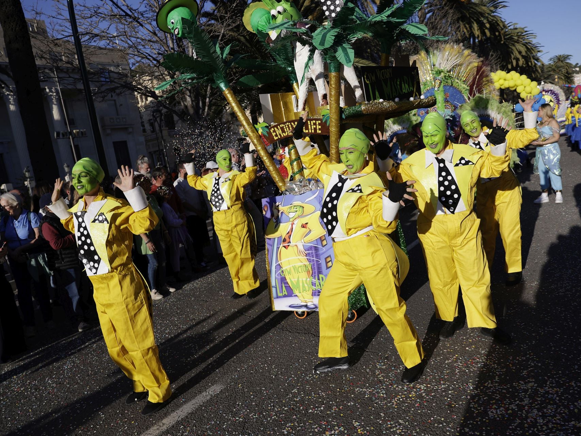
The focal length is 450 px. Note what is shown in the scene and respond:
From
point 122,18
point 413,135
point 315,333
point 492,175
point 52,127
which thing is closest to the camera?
point 492,175

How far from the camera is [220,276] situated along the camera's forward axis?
6816 mm

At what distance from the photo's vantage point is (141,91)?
48.6 ft

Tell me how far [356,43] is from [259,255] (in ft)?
34.4

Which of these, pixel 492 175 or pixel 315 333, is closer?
pixel 492 175

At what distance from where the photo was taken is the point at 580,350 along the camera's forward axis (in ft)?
10.5

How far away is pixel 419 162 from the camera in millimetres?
3595

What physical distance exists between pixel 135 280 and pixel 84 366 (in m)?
1.54

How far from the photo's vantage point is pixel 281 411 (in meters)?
3.04

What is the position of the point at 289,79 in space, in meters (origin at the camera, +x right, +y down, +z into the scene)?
(-0.01, -1.77, 5.74)

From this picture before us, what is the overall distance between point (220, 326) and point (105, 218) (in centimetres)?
206

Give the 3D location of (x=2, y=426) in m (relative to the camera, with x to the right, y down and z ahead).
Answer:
(-2.21, 1.61, 3.48)

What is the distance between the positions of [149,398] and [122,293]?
807 mm

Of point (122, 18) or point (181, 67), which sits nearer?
point (181, 67)

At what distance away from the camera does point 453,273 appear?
3620 mm

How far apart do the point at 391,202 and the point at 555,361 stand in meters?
1.66

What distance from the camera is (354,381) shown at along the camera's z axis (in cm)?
328

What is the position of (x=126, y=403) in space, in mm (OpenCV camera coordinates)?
(-1283, 1447, 3513)

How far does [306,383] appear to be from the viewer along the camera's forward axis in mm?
3365

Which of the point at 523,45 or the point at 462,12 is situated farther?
the point at 523,45

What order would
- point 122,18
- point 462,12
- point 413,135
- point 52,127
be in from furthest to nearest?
point 52,127
point 462,12
point 122,18
point 413,135

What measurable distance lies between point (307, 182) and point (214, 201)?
138 cm

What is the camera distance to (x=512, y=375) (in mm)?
3020
